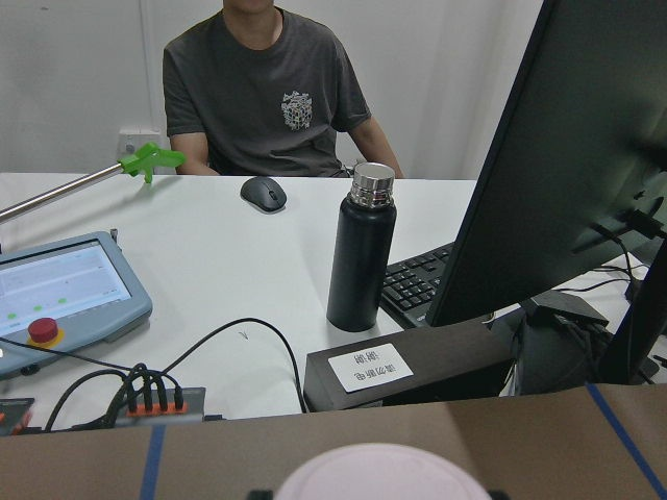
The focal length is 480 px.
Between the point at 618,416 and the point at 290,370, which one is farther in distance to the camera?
the point at 290,370

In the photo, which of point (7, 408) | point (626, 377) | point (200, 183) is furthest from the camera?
point (200, 183)

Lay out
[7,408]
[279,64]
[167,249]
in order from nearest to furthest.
1. [7,408]
2. [167,249]
3. [279,64]

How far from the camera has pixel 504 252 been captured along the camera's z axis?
45.2cm

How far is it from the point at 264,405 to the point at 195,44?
909 millimetres

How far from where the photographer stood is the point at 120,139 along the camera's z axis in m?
2.105

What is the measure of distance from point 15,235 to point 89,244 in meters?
0.155

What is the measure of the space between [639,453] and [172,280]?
0.598 m

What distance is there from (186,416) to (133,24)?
1.862 meters

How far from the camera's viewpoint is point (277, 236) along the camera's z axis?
0.837 metres

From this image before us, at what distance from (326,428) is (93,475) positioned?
178 millimetres

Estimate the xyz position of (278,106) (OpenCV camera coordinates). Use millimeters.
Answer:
(-140, -355, 1205)

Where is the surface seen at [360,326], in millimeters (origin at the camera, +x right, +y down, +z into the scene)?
(34, 106, 652)

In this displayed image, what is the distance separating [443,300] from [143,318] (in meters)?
0.383

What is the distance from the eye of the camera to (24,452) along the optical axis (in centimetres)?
36.0

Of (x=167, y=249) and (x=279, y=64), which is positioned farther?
(x=279, y=64)

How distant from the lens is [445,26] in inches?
83.23

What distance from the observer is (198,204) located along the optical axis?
35.56 inches

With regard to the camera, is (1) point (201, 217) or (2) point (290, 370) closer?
(2) point (290, 370)

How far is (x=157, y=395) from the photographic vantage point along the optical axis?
484mm

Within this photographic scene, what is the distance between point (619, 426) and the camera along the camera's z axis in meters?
0.433

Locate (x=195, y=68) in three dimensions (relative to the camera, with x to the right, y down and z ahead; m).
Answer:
(-0.328, -0.424, 1.133)

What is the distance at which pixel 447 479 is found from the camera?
17.1cm
